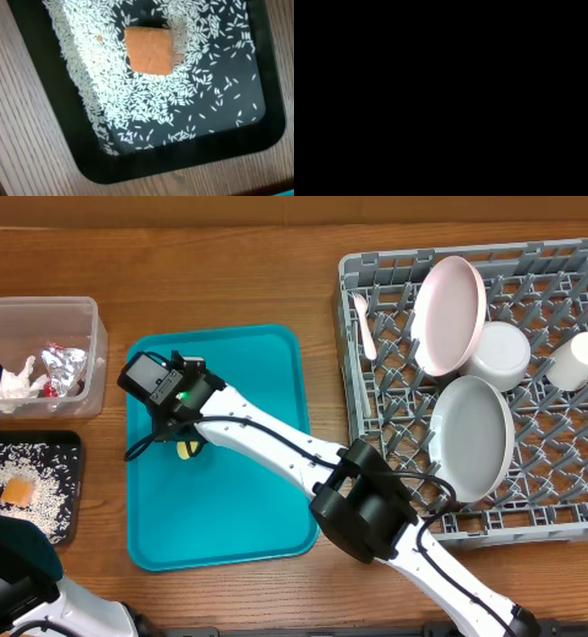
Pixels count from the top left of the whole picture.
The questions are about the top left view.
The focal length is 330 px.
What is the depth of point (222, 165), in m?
0.33
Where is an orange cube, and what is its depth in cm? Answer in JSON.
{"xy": [148, 50], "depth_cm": 26.7}
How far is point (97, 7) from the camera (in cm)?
27.9
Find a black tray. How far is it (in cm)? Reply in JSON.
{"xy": [258, 136], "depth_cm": 30.0}
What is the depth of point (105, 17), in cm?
28.2
